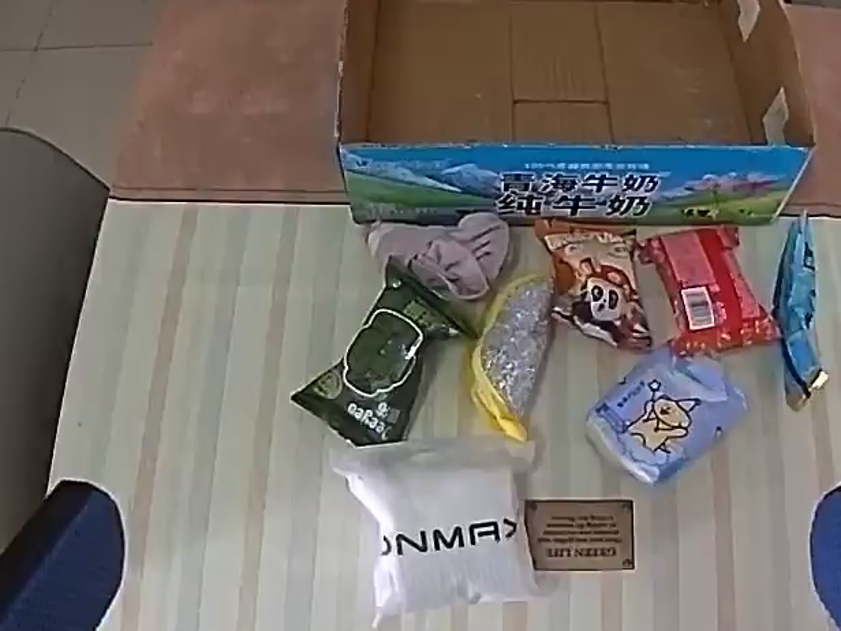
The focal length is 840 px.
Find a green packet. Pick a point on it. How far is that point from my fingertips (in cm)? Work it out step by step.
Where the fingertips would meet: pixel (463, 457), depth ≈ 13.1 cm
Green packet: pixel (363, 399), depth ≈ 58.5 cm
Ahead = object depth − fingertip depth = 58.5 − 13.1 = 45.4 cm
Right of the fingertips ≈ -7.1 cm
Down from the fingertips ≈ 7.9 cm
Distance = √(ahead² + right² + down²) = √(45.4² + (-7.1)² + 7.9²) = 46.6 cm
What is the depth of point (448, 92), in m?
0.698
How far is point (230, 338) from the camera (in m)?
0.609
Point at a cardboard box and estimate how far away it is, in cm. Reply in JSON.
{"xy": [530, 60], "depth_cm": 71.3}
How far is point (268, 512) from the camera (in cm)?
55.1
